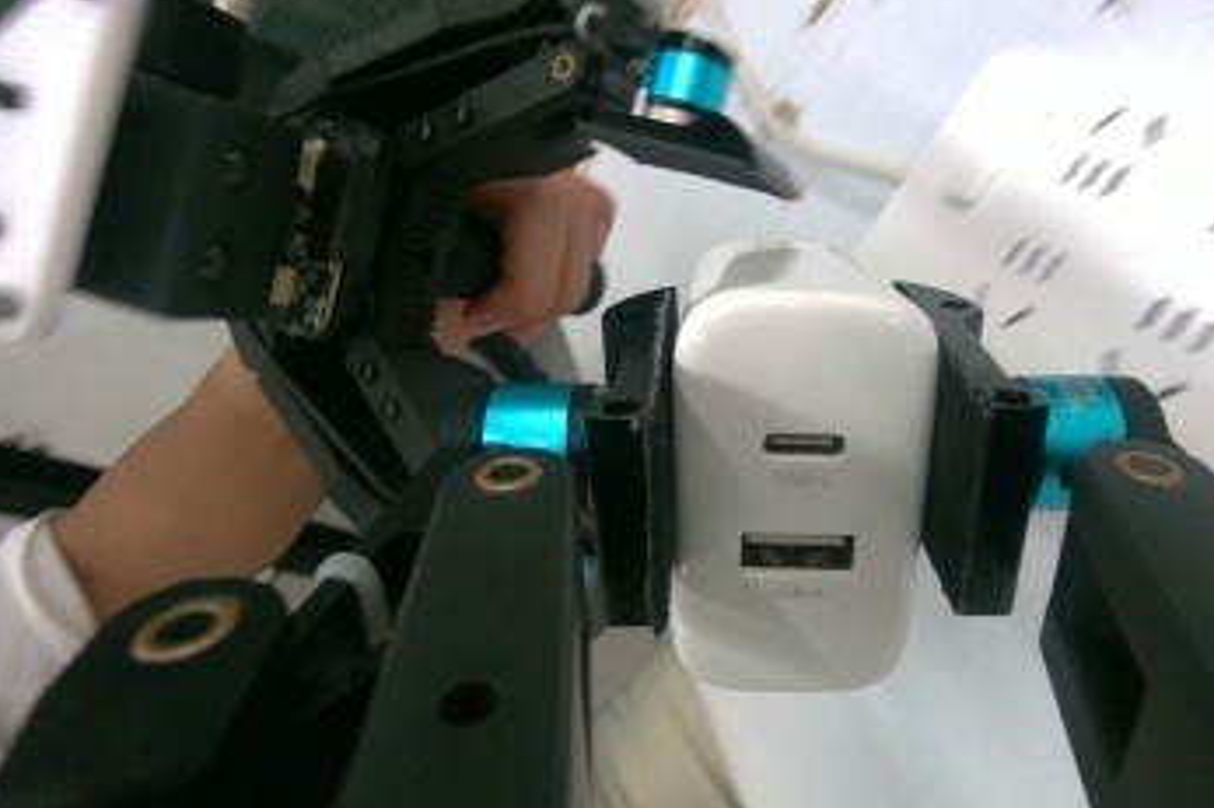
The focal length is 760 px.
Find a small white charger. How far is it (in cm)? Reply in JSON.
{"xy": [802, 358], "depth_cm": 9.3}
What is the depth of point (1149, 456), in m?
0.076
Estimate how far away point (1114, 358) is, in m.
0.166
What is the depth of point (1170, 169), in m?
0.172
